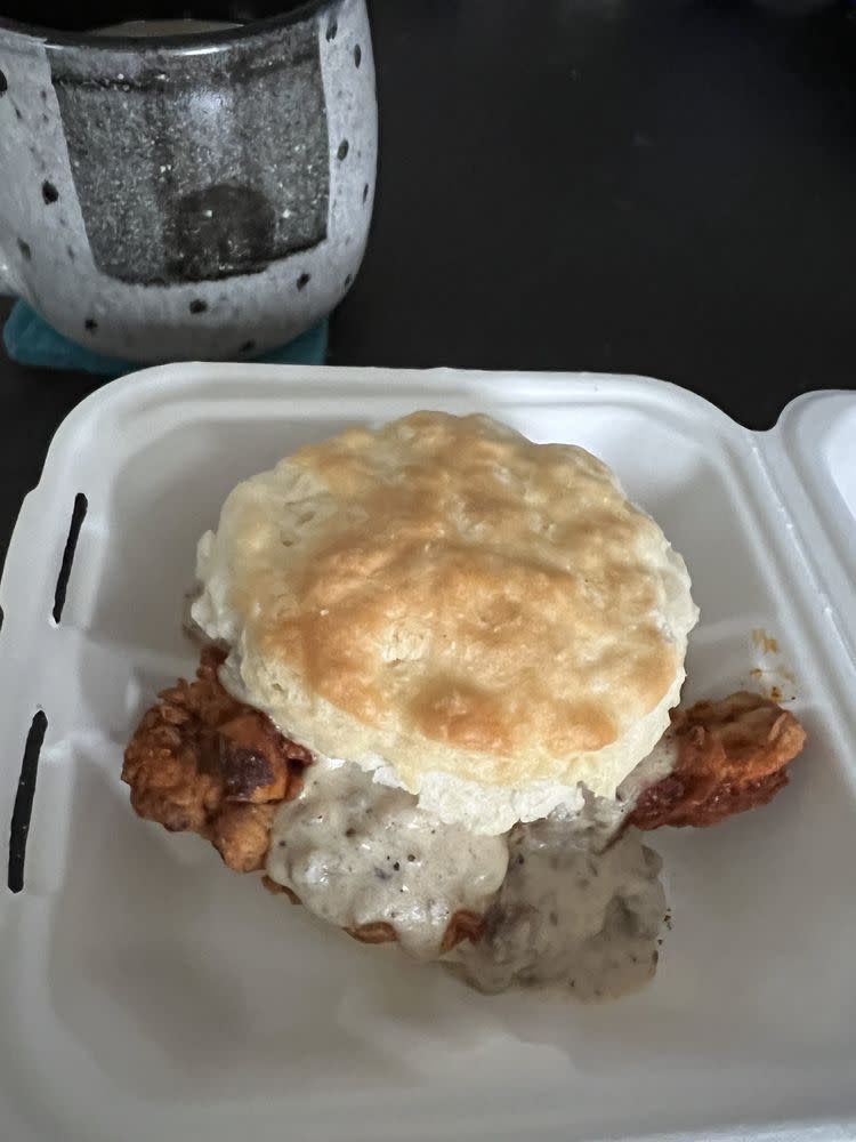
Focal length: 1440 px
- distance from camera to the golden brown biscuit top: 28.0 cm
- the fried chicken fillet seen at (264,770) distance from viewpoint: 28.8 cm
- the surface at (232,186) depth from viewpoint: 31.9 cm
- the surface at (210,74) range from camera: 29.9 cm
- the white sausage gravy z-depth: 30.3 cm
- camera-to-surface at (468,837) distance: 29.7 cm
